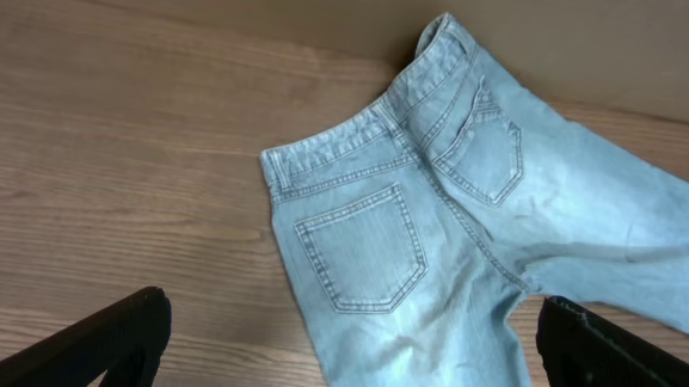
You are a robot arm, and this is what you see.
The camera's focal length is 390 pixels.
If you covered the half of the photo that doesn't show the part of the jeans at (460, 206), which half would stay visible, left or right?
right
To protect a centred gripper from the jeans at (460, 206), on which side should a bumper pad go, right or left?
right
